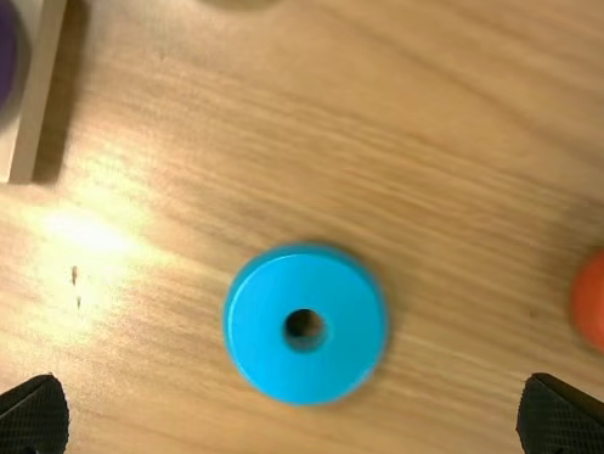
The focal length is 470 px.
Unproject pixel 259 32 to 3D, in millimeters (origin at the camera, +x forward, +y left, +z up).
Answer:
(187, 17, 78)

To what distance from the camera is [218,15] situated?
0.187 meters

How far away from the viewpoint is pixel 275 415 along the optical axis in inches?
7.76

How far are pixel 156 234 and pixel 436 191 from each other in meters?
0.115

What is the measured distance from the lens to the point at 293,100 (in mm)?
189

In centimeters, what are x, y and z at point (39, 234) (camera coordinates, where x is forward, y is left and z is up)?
(19.5, 11.1, -0.3)

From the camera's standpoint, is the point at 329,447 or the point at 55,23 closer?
the point at 55,23

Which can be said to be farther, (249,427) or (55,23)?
(249,427)

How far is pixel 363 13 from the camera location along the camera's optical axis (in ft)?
0.610

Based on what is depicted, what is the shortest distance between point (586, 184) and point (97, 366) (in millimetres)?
214

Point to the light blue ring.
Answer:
(305, 324)

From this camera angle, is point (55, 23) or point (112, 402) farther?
point (112, 402)

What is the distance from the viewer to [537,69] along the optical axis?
0.609 feet

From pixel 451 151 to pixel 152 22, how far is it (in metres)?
0.131

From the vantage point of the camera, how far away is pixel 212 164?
0.628 feet

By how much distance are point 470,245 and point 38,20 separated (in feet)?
0.609

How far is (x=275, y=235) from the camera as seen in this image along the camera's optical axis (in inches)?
7.58

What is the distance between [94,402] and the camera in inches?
7.84
